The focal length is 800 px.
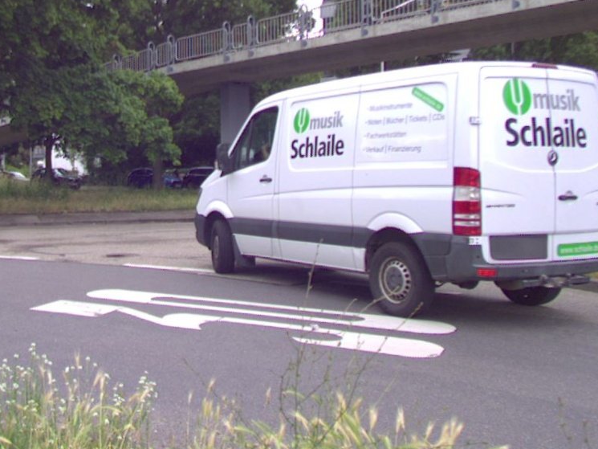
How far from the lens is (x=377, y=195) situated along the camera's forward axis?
8190mm

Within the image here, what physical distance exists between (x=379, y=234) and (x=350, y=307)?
86 cm

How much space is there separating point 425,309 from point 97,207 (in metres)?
18.5

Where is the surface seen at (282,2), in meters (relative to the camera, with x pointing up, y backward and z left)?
(10.03, -37.55, 0.81)

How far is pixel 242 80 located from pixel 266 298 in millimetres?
21322

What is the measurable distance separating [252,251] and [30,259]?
4.17m

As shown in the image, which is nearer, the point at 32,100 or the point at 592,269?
the point at 592,269

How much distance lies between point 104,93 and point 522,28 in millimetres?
11669

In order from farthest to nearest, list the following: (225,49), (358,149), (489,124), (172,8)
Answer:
(172,8)
(225,49)
(358,149)
(489,124)

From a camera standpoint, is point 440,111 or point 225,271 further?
point 225,271

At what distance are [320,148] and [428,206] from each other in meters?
1.59

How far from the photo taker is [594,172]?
7.64 m

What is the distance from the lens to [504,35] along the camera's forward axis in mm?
23578

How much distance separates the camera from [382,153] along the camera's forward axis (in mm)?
8155

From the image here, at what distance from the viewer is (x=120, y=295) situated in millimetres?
8778

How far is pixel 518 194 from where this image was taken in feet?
23.7

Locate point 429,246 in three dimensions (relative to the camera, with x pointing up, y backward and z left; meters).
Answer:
(-0.18, -7.79, -1.14)

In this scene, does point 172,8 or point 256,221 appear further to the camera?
point 172,8

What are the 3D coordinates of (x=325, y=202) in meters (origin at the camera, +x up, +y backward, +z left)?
(0.24, -8.79, -0.25)

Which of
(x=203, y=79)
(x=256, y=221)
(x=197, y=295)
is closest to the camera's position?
(x=197, y=295)

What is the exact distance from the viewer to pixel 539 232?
7.27 metres

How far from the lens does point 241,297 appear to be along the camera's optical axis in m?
9.00

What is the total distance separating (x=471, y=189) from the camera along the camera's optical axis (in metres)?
7.36
